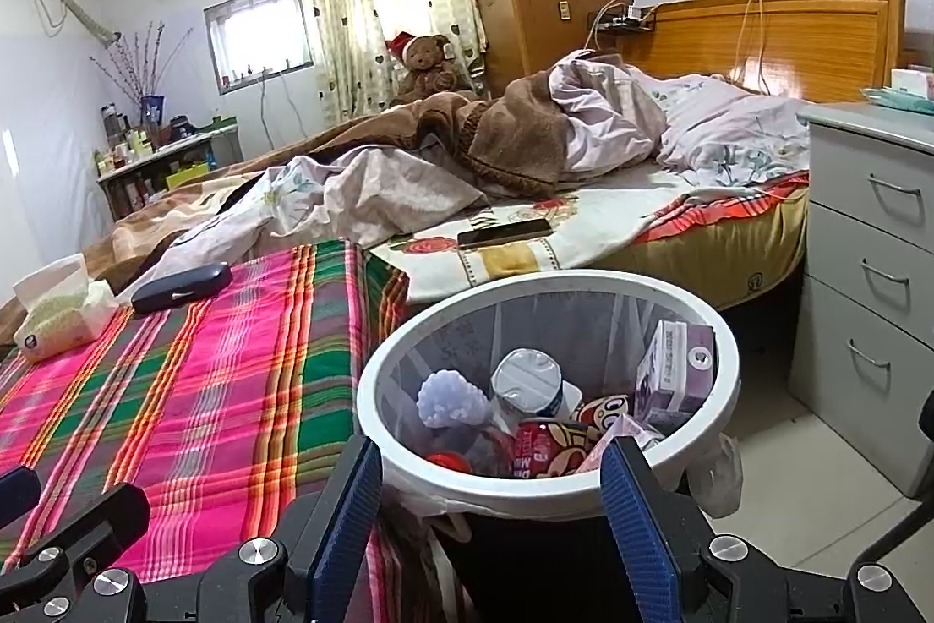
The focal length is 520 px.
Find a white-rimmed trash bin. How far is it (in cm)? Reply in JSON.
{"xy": [731, 370], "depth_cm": 26.5}
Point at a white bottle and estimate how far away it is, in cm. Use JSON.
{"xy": [528, 383], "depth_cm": 35.5}
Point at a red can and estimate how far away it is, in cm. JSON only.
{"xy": [541, 450], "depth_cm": 32.9}
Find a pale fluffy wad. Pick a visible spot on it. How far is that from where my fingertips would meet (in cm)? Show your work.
Where the fingertips would meet: at (488, 466), depth ≈ 12.9 cm
Pale fluffy wad: at (444, 396), depth ≈ 30.2 cm
Forward = object depth - fingertip depth = 30.2 - 12.9 = 17.3 cm
Right of the fingertips ≈ -2.4 cm
Down from the fingertips ≈ 0.6 cm
Straight-line distance = √(forward² + right² + down²) = √(17.3² + (-2.4)² + 0.6²) = 17.5 cm
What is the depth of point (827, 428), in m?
0.819
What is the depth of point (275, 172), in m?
0.910
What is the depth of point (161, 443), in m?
0.307
